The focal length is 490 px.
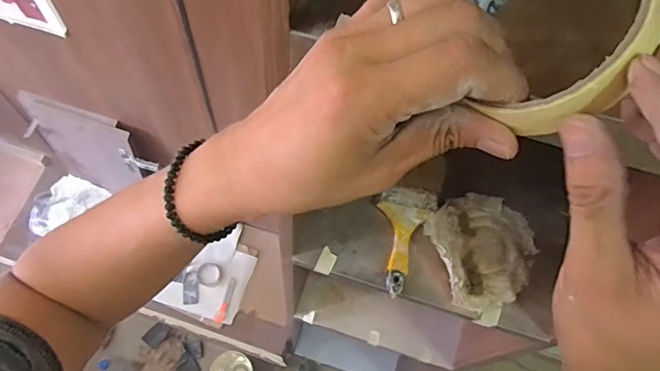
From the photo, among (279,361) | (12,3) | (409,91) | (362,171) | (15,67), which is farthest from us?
(279,361)

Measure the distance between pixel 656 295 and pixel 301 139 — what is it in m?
0.15

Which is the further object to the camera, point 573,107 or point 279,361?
point 279,361

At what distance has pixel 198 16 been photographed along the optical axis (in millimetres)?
839

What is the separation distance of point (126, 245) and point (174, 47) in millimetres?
733

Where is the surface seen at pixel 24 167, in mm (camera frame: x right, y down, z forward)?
(-1125, -64, 1727)

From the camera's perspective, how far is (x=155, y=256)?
308mm

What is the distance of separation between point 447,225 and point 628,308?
1.906ft

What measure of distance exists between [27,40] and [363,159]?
1177 millimetres

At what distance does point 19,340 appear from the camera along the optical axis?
28.7 centimetres

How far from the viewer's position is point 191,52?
92.7cm

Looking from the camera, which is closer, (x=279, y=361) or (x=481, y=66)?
(x=481, y=66)

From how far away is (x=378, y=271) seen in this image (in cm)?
78.1

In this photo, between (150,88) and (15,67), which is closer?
(150,88)

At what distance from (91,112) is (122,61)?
13.58 inches

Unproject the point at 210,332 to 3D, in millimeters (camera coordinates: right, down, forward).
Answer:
(-401, 491, 1567)

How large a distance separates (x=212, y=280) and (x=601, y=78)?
154.8 centimetres

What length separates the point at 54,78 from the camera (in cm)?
122.9

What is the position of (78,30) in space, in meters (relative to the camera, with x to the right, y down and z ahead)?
(-0.527, -0.322, 1.016)

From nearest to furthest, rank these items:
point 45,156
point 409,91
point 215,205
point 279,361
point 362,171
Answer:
point 409,91
point 362,171
point 215,205
point 279,361
point 45,156

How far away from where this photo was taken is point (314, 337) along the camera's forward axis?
1905 mm

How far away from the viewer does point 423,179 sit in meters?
0.82

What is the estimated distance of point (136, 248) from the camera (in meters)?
0.30
